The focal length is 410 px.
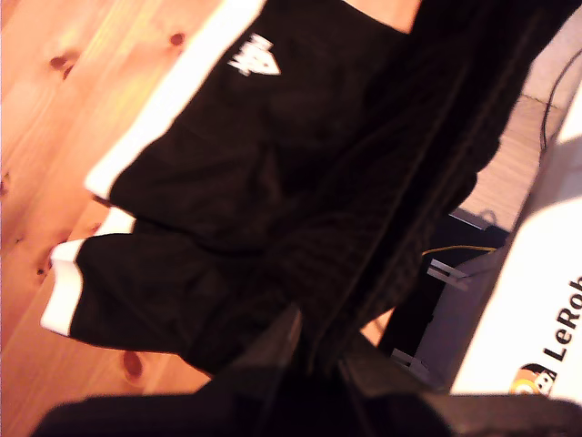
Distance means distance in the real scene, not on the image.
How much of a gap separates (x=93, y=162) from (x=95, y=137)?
0.089ft

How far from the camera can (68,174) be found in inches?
17.08

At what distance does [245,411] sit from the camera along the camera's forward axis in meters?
0.063

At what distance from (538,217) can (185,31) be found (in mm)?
420

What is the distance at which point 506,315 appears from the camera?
393 millimetres

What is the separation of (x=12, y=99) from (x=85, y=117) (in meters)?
0.086

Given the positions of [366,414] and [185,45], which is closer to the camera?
[366,414]

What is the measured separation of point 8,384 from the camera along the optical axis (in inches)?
15.93

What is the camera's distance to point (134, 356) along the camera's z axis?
404 mm

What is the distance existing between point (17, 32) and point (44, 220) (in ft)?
0.723

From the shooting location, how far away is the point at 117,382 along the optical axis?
1.322 ft

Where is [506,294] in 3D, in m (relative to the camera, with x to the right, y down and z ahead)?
(0.197, 0.065, 0.396)

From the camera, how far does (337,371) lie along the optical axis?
95 mm

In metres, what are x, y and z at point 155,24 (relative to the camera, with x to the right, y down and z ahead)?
(-0.161, -0.225, 0.458)

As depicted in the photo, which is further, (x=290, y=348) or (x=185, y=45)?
(x=185, y=45)

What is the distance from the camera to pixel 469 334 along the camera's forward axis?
406 millimetres

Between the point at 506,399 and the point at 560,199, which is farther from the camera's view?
the point at 560,199
